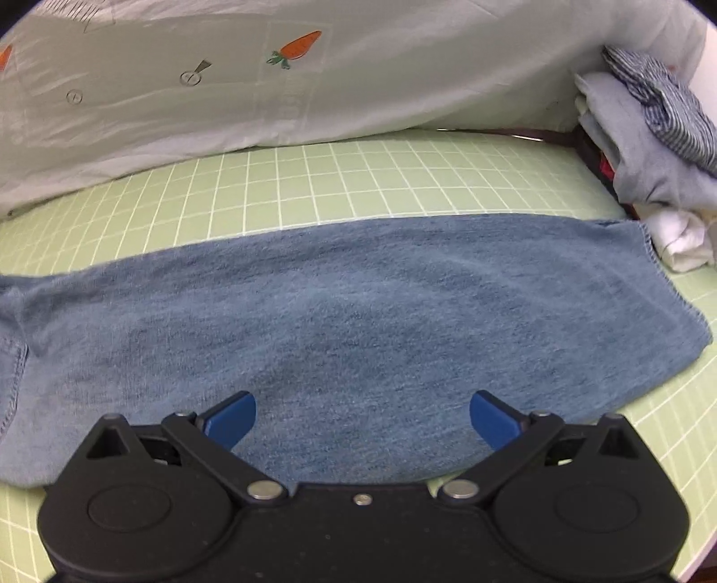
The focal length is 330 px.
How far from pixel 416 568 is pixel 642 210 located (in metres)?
0.568

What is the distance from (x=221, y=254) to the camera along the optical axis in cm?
25.8

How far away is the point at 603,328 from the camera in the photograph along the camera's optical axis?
27.2 cm

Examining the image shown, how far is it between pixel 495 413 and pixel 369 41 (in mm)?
400

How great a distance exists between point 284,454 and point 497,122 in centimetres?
56.1

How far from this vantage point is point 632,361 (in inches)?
10.05

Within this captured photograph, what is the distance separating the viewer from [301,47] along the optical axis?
28.3cm

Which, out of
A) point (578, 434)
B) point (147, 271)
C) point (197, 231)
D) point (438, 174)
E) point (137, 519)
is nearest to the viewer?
point (137, 519)

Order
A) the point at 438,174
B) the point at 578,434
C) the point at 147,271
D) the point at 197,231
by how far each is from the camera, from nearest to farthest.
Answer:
the point at 578,434 < the point at 147,271 < the point at 197,231 < the point at 438,174

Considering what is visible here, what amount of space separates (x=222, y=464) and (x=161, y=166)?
46.0 cm

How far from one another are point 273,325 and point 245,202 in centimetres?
17.6

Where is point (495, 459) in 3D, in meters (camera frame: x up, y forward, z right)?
(-0.032, 0.065, 0.029)

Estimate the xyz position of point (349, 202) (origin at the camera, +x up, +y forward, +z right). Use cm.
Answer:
(11.7, 34.0, -1.9)

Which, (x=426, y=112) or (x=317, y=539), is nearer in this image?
(x=317, y=539)

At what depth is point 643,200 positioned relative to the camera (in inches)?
13.06

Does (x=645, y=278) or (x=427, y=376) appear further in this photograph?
(x=645, y=278)

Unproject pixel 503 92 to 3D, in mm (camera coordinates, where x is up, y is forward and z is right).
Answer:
(331, 388, 204)

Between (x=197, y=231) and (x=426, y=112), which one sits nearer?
(x=197, y=231)

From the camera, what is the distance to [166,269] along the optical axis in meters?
0.231

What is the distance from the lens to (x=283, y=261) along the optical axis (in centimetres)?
26.9

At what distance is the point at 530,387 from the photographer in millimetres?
229

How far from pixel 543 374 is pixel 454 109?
1.246 feet

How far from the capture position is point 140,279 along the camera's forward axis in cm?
21.9
